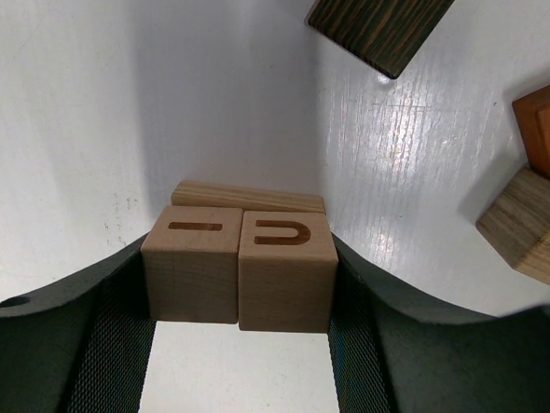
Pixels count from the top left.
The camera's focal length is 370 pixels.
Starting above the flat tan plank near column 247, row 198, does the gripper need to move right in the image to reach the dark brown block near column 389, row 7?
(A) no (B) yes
(B) yes

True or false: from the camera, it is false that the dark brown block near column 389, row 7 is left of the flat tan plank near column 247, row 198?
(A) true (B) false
(A) true

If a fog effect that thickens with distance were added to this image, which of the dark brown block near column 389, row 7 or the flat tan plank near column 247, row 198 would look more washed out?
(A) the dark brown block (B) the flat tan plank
(B) the flat tan plank

